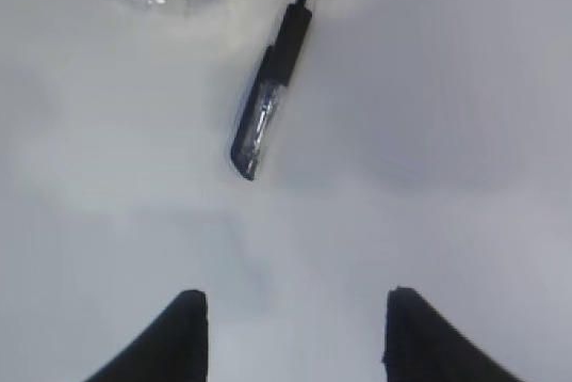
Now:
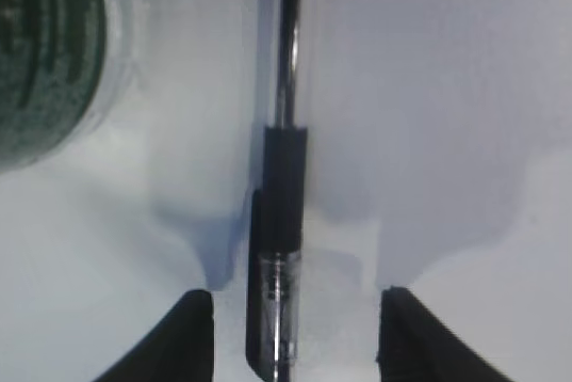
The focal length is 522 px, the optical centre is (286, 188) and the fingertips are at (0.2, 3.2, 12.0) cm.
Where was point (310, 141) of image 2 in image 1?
[312, 21]
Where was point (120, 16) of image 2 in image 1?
out of view
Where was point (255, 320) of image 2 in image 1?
[244, 127]
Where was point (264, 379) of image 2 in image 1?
[239, 168]
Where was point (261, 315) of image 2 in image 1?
[250, 123]
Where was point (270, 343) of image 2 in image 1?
[251, 142]
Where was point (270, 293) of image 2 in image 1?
[263, 107]
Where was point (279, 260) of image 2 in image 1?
[276, 87]
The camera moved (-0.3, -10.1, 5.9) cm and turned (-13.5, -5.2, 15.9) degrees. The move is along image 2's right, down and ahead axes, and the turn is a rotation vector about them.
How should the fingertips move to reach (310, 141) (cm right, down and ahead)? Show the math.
Match in image 1: (312, 21)
Lens distortion: small
With the camera's turn undone = (312, 21) rotated by (13.5, 5.2, -15.9) degrees = (294, -136)
Shift in y = -136 - 141 = -277 px
Pixels from centre = -136 - 188 = -324 px
Depth = (focal length * move down - pixels from centre * move ahead) / shift = (522 * (-10.1) - (-324) * 5.9) / (-277) = (-5272.2 - (-1911.6)) / (-277) = -3360.6 / (-277) = 12.1 cm
Right of the camera = (x - centre x) * depth / focal length = (310 - 286) * 12.1 / 522 = 0.6 cm
Down from the camera = (y - centre y) * depth / focal length = (141 - 188) * 12.1 / 522 = -1.1 cm
Offset = (right, down, depth) - fingertips = (0.6, -1.1, 12.1) - (0.2, 3.2, 12.0) = (0.4, -4.3, 0.1) cm
Would the fingertips close on that exact spot? no
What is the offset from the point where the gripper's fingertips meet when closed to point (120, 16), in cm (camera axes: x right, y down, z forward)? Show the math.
Match in image 1: out of view, so can't triangulate
Depth by eye ≈ 12.1 cm
Right of the camera = (x - centre x) * depth / focal length = (120 - 286) * 12.1 / 522 = -3.8 cm
Down from the camera = (y - centre y) * depth / focal length = (16 - 188) * 12.1 / 522 = -4.0 cm
Offset = (right, down, depth) - fingertips = (-3.8, -4.0, 12.1) - (0.2, 3.2, 12.0) = (-4.0, -7.2, 0.1) cm
Would the fingertips close on that exact spot? no
